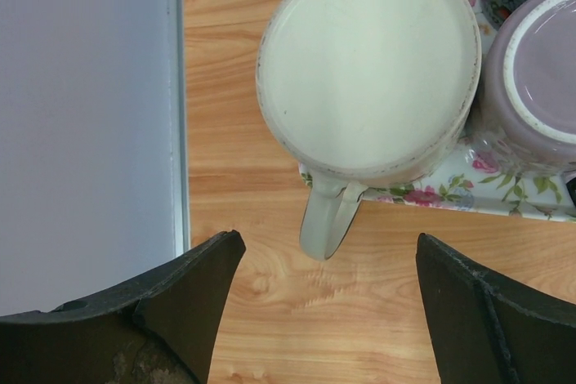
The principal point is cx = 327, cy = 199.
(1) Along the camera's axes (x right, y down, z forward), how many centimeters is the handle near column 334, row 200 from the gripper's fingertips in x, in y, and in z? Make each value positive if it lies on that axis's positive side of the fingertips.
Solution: (0.5, -1.7, 2.4)
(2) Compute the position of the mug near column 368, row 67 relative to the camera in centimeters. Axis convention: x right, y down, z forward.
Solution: (1.8, -5.7, 15.2)
